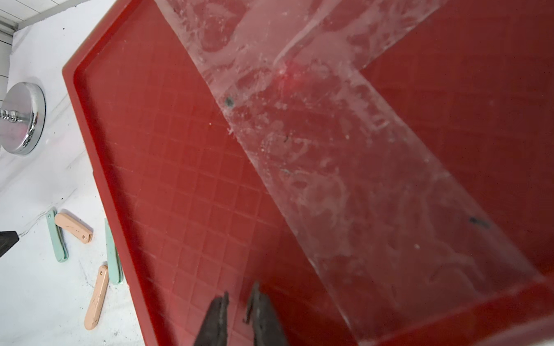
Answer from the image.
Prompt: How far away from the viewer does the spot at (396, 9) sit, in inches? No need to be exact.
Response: 3in

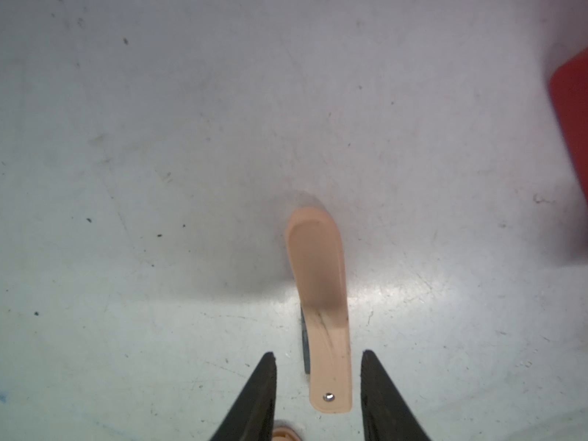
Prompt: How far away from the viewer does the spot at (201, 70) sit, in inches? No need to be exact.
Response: 4in

